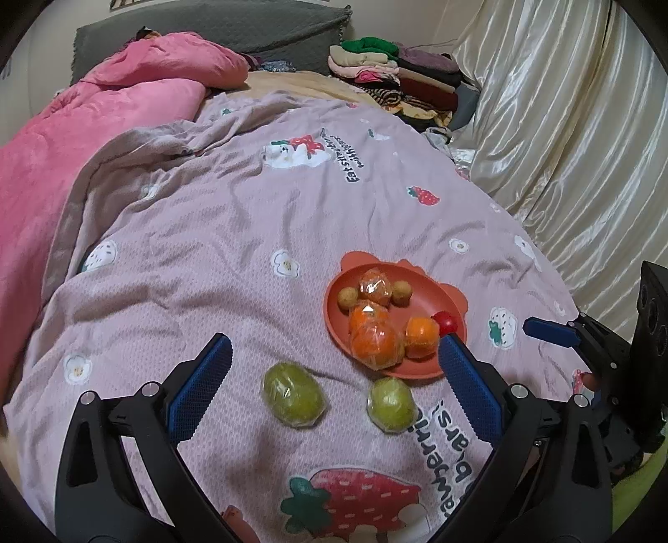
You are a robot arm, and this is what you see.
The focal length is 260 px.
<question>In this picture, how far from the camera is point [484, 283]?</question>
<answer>33.4 cm</answer>
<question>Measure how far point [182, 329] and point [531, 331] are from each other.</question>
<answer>31.9 cm</answer>
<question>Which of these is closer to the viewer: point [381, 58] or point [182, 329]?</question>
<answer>Point [182, 329]</answer>
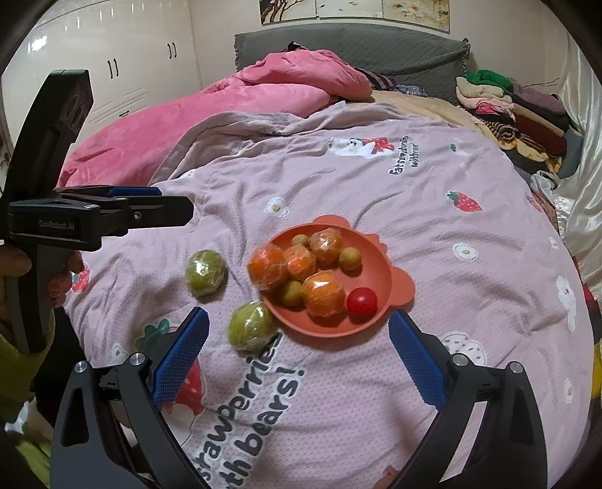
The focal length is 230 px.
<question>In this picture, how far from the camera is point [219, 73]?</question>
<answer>192.8 cm</answer>
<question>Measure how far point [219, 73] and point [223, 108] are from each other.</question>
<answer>227.5 cm</answer>
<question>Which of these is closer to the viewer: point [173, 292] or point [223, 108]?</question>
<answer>Point [173, 292]</answer>
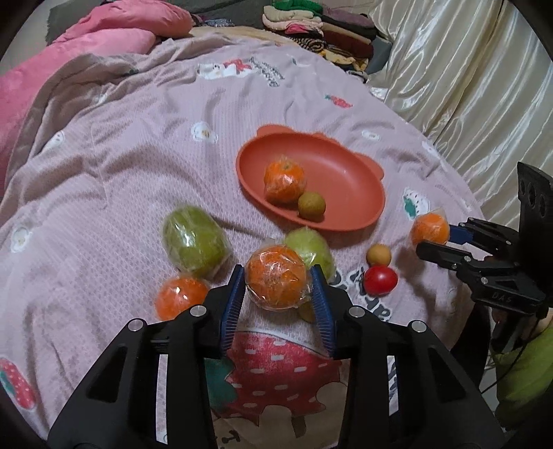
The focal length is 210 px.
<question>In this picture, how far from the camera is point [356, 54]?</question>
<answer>128.1 cm</answer>
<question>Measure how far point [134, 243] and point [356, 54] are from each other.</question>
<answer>197.6 cm</answer>
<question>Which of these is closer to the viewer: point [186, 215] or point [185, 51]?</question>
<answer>Point [186, 215]</answer>
